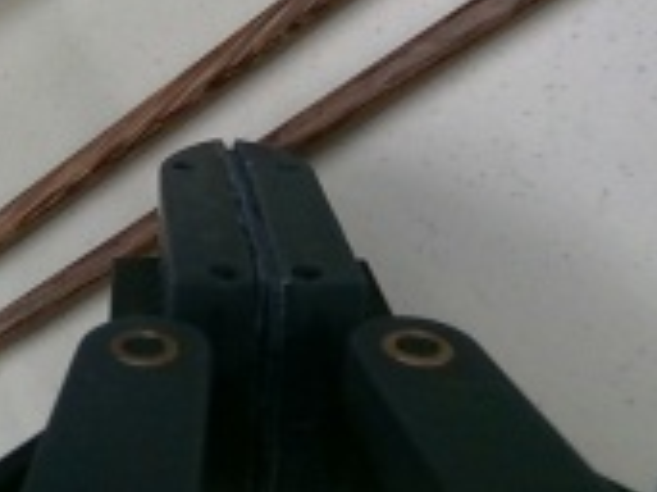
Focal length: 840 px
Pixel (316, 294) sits 7.2 cm from the camera.
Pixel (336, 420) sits 7.6 cm from the camera.
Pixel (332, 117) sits 11.8 cm from the camera.
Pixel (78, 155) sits 12.1 cm from the camera.
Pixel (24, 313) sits 12.1 cm from the camera.
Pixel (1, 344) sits 12.2 cm from the camera.
